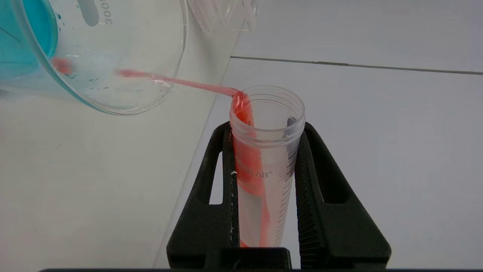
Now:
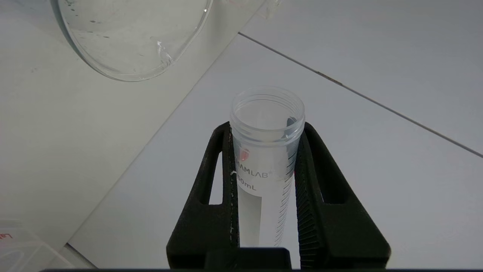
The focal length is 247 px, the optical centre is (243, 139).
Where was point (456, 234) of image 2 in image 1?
out of view
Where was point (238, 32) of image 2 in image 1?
[231, 56]
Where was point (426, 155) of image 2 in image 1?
[467, 99]
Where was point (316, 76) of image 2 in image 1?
[318, 66]
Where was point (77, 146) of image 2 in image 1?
[117, 205]
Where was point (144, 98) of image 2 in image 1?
[163, 143]
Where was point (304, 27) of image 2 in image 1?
[289, 28]
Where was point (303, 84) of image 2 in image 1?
[308, 78]
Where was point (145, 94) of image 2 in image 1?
[163, 138]
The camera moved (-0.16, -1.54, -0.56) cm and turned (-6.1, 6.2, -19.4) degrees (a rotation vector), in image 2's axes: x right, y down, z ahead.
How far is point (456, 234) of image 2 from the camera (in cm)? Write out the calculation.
Same point in image 1: out of view, so can't triangulate
Depth ≈ 31.6 cm
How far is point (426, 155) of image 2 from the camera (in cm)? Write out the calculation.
Same point in image 1: (467, 99)
Lens distortion: small
With the camera's turn undone = (467, 99) rotated by (6.1, -6.2, 19.4) degrees = (429, 144)
Shift in y = 144 - 155 = -11 px
Pixels from centre = 144 - 139 = 5 px
Depth = (focal length × move down - pixels from centre × move ahead) / shift = (247 × (-1.54) - 5 × (-0.56)) / (-11) = (-380.38 - (-2.8)) / (-11) = -377.58 / (-11) = 34.3 cm
